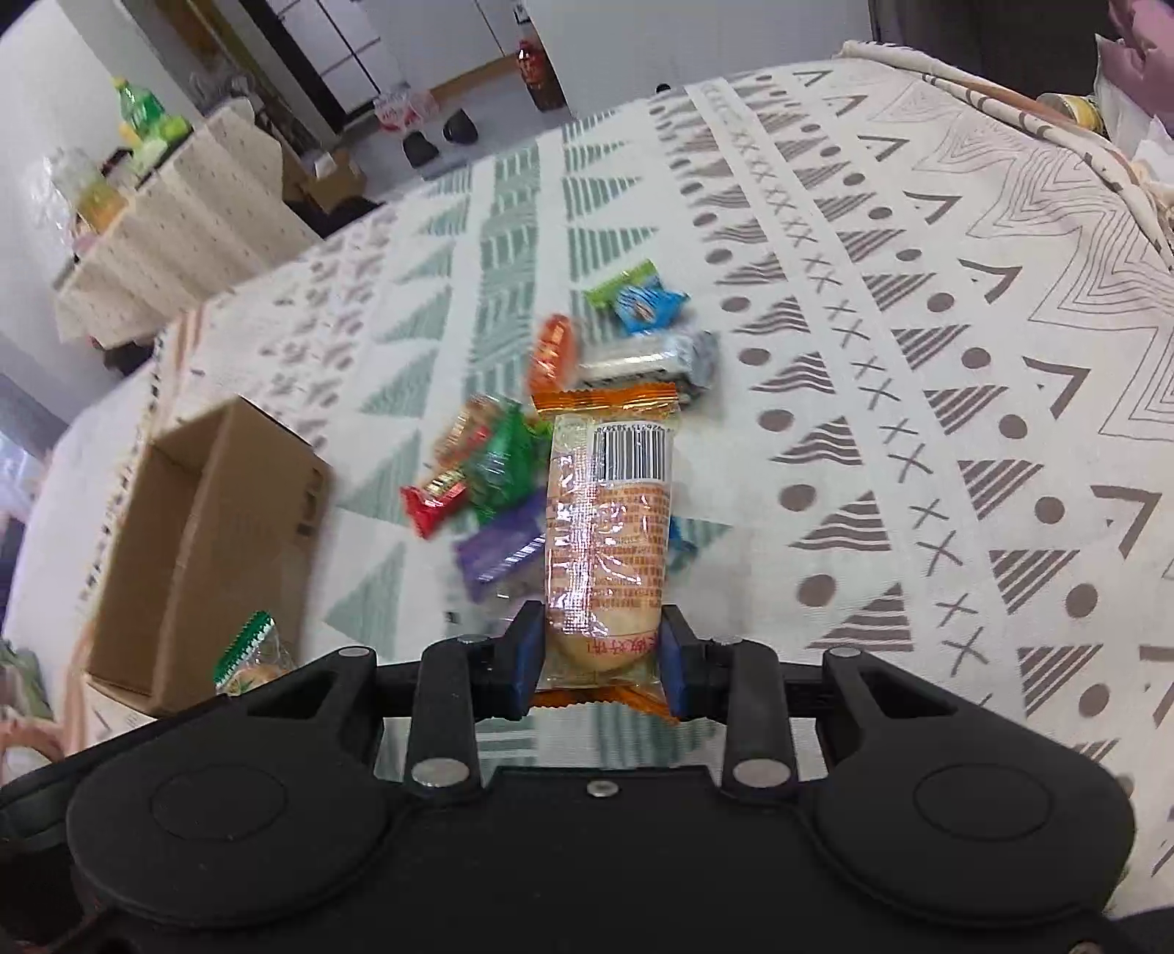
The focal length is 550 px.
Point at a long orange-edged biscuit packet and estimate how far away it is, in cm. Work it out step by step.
Position in the image: (610, 529)
Edge pixels: (546, 539), (667, 537)
Size in the image = √((667 - 546)² + (539 - 537)²) = 121 px
True size ≈ 3.1 cm
Distance from the camera = focal length · true size / size in the image = 550 · 3.1 / 121 = 14.1 cm
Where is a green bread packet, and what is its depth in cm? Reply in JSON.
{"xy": [246, 661], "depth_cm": 17.8}
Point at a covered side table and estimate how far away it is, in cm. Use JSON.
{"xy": [169, 243], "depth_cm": 66.7}
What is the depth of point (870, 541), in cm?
22.2
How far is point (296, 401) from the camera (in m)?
0.451
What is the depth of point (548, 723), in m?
0.236
